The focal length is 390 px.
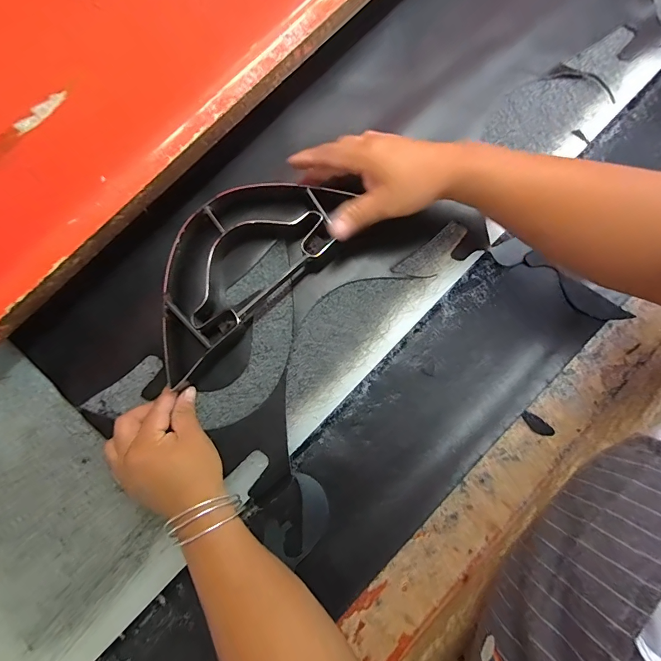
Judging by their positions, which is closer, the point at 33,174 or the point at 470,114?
the point at 33,174

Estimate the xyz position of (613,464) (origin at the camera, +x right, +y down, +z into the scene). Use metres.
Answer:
(0.179, 0.084, 0.247)

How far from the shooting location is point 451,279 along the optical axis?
40.3cm

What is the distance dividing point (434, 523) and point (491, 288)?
0.252m

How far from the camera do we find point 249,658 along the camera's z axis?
10.88 inches

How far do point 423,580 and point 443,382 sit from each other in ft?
0.625

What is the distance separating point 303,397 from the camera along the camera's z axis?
1.269 ft

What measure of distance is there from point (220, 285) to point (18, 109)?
0.664 feet

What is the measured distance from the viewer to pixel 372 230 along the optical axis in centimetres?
40.9

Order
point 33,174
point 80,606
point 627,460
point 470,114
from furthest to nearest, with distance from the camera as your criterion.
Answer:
point 470,114 > point 80,606 > point 33,174 > point 627,460

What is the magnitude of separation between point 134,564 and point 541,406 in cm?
42.3

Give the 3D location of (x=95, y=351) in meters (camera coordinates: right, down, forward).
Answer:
(-0.244, 0.021, 0.404)

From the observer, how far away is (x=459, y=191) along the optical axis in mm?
334

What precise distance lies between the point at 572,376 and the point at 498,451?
0.362 ft

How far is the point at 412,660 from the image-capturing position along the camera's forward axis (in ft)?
1.126

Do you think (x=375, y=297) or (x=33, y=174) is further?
(x=375, y=297)

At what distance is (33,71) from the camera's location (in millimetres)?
250

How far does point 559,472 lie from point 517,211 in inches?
9.97

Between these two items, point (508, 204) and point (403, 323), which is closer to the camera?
point (508, 204)

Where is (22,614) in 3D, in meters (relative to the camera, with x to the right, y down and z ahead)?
(-0.279, 0.257, 0.352)

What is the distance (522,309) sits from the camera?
0.426m

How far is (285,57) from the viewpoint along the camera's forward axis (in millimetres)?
370

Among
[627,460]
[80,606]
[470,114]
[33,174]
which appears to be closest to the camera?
[627,460]
